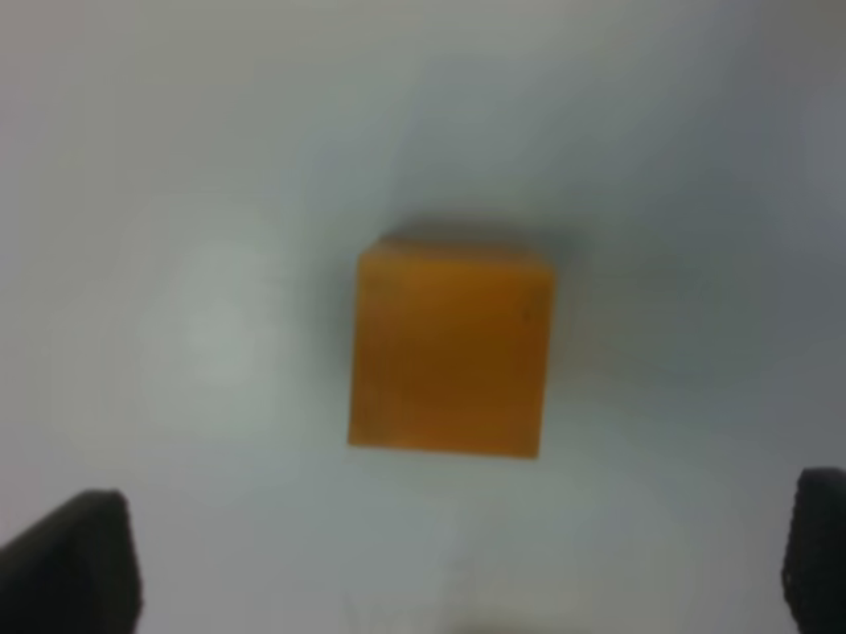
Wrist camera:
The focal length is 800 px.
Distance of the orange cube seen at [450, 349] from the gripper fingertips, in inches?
about 2.0 in
